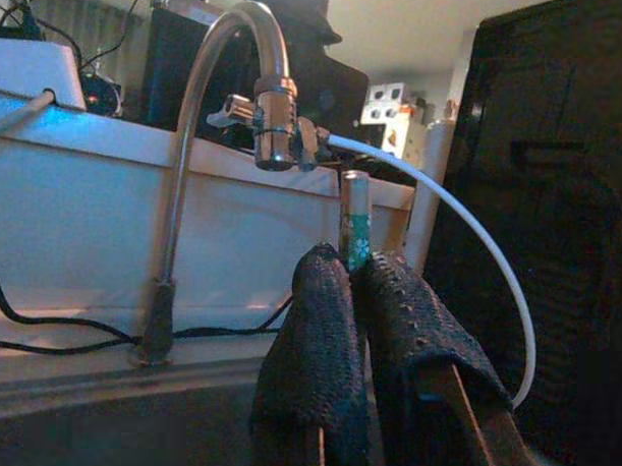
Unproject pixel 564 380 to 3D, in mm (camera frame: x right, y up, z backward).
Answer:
(249, -145, -397)

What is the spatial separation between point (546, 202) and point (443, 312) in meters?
0.414

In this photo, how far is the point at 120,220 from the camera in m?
0.432

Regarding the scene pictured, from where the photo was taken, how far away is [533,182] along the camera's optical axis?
16.91 inches

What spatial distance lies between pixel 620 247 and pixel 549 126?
137 mm

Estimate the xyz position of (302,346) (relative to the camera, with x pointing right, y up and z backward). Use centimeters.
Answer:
(-0.1, -1.8, -6.4)

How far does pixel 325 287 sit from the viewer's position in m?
0.077

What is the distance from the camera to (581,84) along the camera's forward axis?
1.290 feet

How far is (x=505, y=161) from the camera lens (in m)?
0.456

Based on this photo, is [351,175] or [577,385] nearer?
[351,175]

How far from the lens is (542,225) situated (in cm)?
42.1

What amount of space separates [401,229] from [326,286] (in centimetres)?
60.3

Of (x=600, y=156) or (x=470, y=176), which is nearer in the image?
(x=600, y=156)

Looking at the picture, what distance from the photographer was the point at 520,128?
0.443 meters

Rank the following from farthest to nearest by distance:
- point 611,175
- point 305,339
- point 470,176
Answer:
point 470,176 → point 611,175 → point 305,339

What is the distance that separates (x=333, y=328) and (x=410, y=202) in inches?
23.77

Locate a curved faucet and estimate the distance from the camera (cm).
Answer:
(186, 146), 38.6 cm

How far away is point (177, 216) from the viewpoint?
0.406 meters
